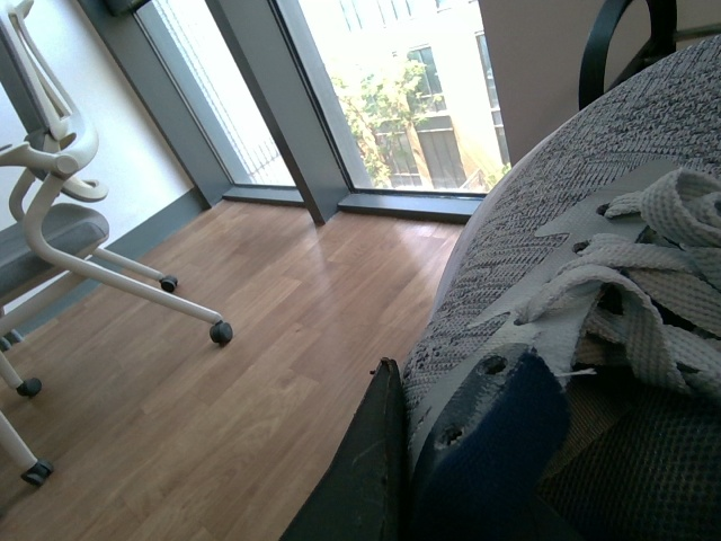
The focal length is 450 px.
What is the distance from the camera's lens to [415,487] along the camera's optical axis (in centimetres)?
6.4

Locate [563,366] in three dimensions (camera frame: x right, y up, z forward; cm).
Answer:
(3.1, -1.4, 6.8)

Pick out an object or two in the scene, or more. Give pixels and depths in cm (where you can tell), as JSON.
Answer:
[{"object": "white office chair", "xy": [55, 227]}, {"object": "grey sneaker", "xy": [542, 204], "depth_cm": 12.3}]

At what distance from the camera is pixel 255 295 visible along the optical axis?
4.387ft

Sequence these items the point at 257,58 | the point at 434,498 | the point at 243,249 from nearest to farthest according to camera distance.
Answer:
1. the point at 434,498
2. the point at 257,58
3. the point at 243,249

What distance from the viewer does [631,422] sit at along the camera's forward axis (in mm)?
87

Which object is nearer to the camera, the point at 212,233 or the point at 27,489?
the point at 27,489

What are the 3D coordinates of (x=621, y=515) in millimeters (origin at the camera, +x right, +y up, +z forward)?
(52, -47, 88)

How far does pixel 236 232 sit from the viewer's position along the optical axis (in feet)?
5.887

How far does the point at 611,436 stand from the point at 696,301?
0.102ft

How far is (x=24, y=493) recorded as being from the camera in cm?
100.0

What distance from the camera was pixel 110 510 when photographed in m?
0.871

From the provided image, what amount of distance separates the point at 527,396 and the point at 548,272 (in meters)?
0.041

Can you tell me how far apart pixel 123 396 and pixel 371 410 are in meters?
1.268

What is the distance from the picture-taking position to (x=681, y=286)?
8.2 centimetres

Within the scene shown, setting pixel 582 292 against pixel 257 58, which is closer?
pixel 582 292

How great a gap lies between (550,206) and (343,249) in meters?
1.259

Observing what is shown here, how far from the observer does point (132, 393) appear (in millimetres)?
1150
